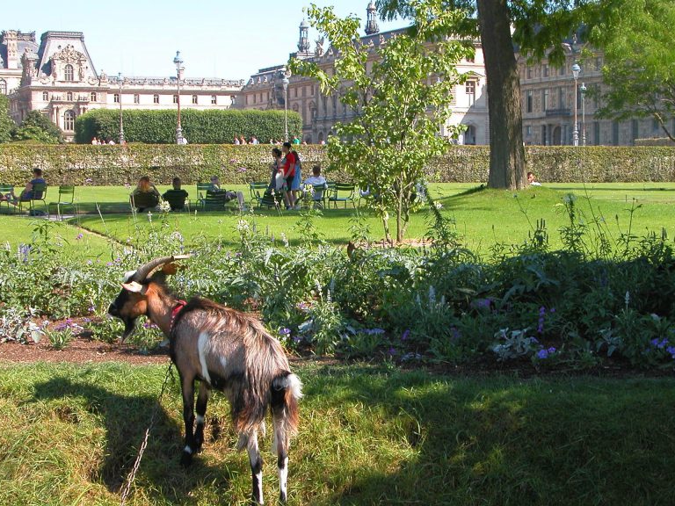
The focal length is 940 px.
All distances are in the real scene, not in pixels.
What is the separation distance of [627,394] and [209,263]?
11.9 ft

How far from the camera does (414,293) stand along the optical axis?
6.88 meters

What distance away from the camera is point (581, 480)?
501 cm

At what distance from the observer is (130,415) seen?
567cm

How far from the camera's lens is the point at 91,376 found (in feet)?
19.6

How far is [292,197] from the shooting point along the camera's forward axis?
1958 cm

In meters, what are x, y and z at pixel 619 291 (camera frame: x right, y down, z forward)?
(1.92, 0.26, 6.38)

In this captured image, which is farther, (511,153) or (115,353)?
(511,153)

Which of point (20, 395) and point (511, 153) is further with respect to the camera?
point (511, 153)

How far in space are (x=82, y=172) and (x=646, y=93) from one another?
2182 centimetres

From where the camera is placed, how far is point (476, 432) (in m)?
5.27

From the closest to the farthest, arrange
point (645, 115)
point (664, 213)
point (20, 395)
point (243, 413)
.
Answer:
1. point (243, 413)
2. point (20, 395)
3. point (664, 213)
4. point (645, 115)

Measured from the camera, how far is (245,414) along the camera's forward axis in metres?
4.58

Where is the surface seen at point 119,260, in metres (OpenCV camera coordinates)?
(-1.83, 0.06, 8.03)

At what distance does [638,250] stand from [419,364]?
6.64 ft

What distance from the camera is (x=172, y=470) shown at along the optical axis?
5.32m

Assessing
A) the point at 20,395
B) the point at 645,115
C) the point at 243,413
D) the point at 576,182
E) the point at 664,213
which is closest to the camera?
the point at 243,413

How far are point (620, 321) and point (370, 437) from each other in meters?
1.89

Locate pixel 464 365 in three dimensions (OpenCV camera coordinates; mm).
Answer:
(835, 743, 6180)

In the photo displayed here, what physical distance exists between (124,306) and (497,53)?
48.0 feet

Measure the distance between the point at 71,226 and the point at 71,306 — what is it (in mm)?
8561

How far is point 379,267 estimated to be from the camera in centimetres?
729

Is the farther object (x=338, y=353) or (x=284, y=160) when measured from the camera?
(x=284, y=160)
